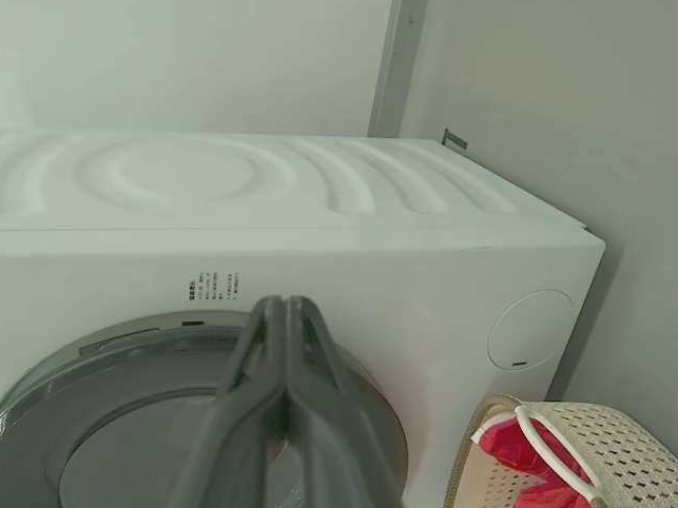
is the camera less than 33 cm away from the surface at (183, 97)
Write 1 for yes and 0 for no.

0

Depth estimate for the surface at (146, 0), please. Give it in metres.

0.661 m.

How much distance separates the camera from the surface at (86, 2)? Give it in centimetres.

63.9 cm.

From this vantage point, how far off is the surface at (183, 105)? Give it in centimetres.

74.4 cm.

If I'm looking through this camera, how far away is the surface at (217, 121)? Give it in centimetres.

77.1 cm.

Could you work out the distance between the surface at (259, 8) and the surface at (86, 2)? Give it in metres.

0.229 m.

